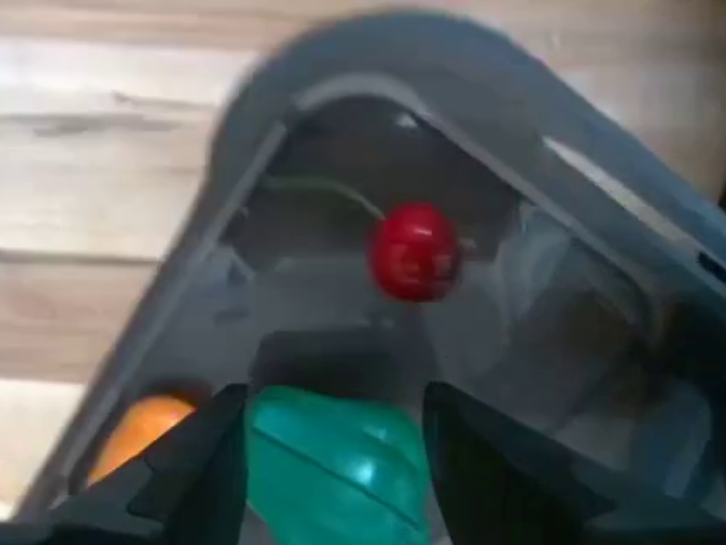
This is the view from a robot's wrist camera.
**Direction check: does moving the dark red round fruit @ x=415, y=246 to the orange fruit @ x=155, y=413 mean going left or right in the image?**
left

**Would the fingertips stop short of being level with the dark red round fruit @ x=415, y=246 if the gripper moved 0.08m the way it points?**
nope

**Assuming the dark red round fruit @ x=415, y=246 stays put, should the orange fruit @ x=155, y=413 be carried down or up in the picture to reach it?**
up

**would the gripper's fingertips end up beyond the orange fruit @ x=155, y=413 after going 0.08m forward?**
yep

